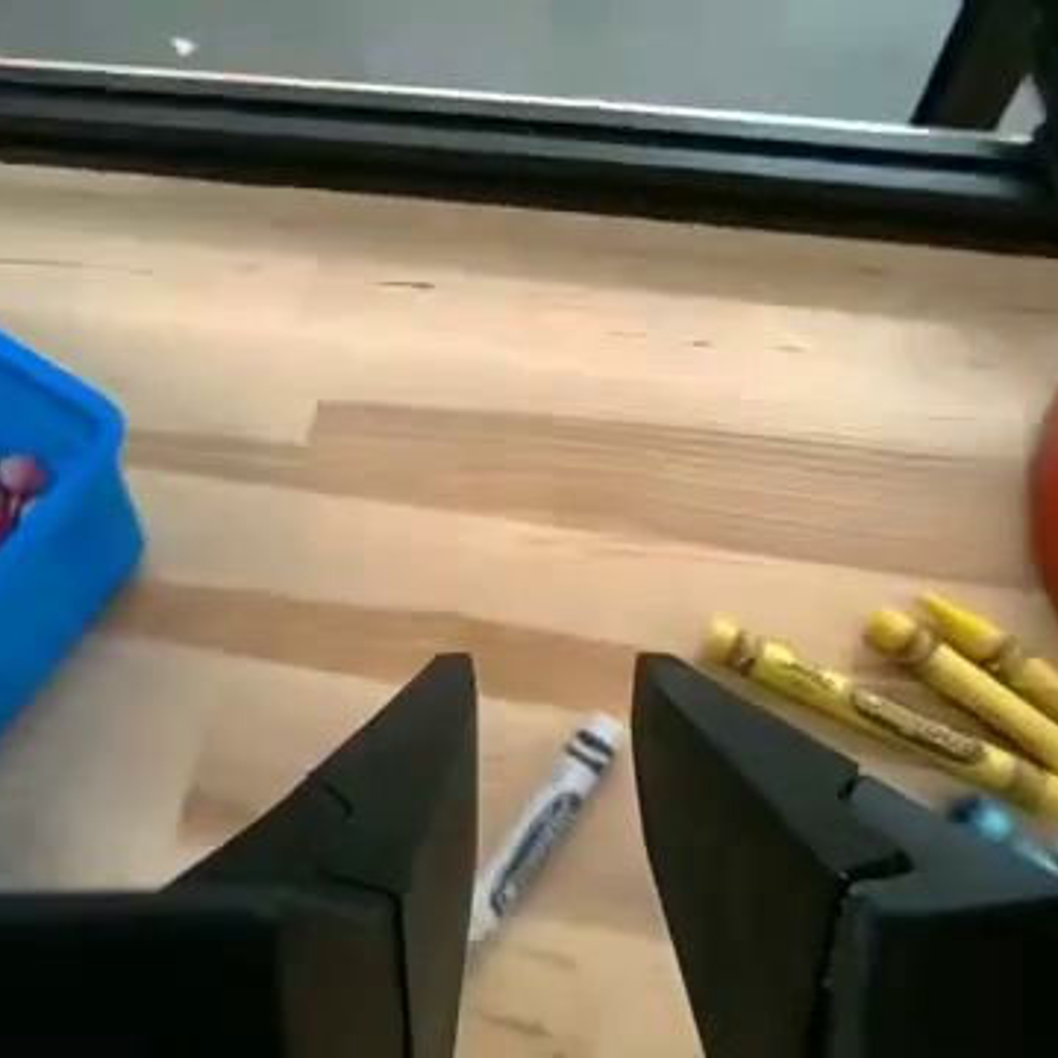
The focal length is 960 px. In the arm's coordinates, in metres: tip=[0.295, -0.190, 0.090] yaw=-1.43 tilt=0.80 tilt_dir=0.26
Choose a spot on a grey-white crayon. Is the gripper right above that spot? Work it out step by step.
Grey-white crayon: at (545, 824)
Spot straight below the gripper: (585, 816)
Error right in the image ≈ -0.009 m
Error up in the image ≈ -0.002 m
Image right, in the arm's axes = (cos(yaw), sin(yaw)) = (cos(-1.43), sin(-1.43)) = (0.140, -0.990)
Image up, in the arm's axes = (-sin(yaw), cos(yaw)) = (0.990, 0.140)
Move = error right × image right + error up × image up = -0.009 × (0.140, -0.990) + (-0.002) × (0.990, 0.140) = (-0.003, 0.009) m
Target = tip + move = (0.295, -0.190) + (-0.003, 0.009) = (0.292, -0.181) m
Length of the move = √((-0.003)² + 0.009²) = 0.009 m
Lined up (within 0.02 m)? 0.009 < 0.02, so yes
